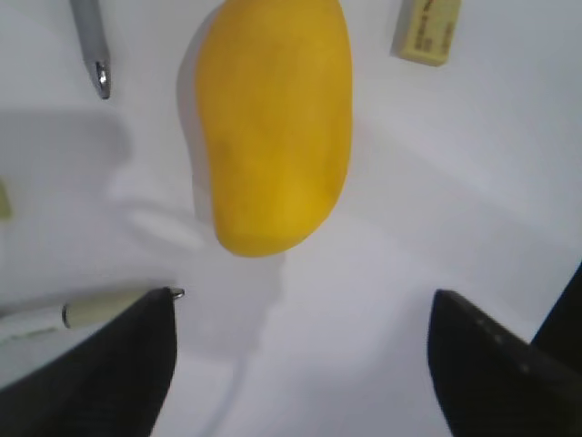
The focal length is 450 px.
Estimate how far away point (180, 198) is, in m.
0.22
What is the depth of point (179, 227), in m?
0.22
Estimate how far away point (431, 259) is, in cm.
22.7
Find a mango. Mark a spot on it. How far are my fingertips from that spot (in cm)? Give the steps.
Where the fingertips would meet: pixel (301, 334), depth ~ 12.0 cm
Mango: pixel (274, 73), depth ~ 16.7 cm
Forward = object depth - fingertip depth = 16.7 - 12.0 = 4.7 cm
Right of the fingertips ~ -0.9 cm
Down from the fingertips ~ -8.3 cm
Total distance = sqrt(forward**2 + right**2 + down**2) = sqrt(4.7**2 + (-0.9)**2 + (-8.3)**2) = 9.6 cm
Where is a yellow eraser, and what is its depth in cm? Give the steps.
Pixel: (433, 22)
Edges: (409, 23), (453, 34)
Size in the image = sqrt((453 - 409)**2 + (34 - 23)**2) = 45 px
Actual size ~ 2.1 cm
Distance from the camera = focal length * actual size / size in the image = 450 * 2.1 / 45 = 21.0 cm
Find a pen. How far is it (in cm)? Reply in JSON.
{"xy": [94, 36], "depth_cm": 20.4}
